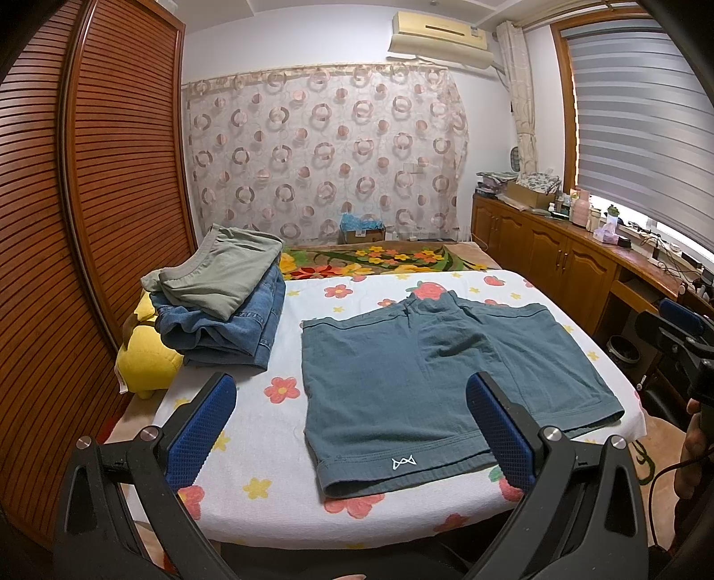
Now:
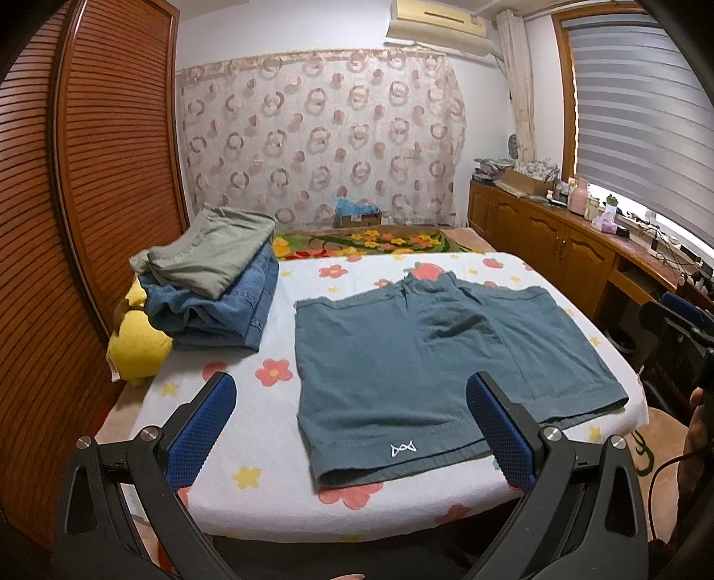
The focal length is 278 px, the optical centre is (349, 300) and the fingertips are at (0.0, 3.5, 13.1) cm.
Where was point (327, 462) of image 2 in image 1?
[332, 474]
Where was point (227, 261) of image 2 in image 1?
[236, 282]
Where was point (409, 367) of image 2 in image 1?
[411, 385]
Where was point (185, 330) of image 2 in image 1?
[196, 349]
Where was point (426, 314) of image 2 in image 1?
[428, 333]
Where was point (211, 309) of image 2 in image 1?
[222, 330]
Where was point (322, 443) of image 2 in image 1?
[328, 457]
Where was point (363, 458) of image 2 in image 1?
[366, 471]
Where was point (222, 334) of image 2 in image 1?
[232, 353]
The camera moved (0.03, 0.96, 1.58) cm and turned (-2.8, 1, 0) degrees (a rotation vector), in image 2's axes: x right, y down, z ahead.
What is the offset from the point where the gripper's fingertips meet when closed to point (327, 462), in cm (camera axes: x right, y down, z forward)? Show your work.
In image 1: (332, 474)
Lens distortion: too large to triangulate
Estimated depth ≈ 18.9 cm
Right of the camera ≈ -1.7 cm
Down from the camera ≈ 12.6 cm
Offset = (right, down, depth) − fingertips = (-1.7, 12.6, 18.9) − (0.0, 3.5, 13.1) = (-1.7, 9.1, 5.8) cm
Would the fingertips close on that exact spot? no
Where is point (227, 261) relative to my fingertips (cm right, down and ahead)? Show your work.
In image 1: (236, 282)
Lens distortion: small
With the camera's turn undone = (236, 282) rotated by (2.8, -1, 0) degrees = (230, 268)
Parallax in y = 268 − 261 = 7 px, too small to triangulate
Estimated depth ≈ 31.6 cm
Right of the camera ≈ -15.1 cm
Down from the camera ≈ -4.9 cm
Offset = (right, down, depth) − fingertips = (-15.1, -4.9, 31.6) − (0.0, 3.5, 13.1) = (-15.1, -8.4, 18.5) cm
Would the fingertips close on that exact spot? no
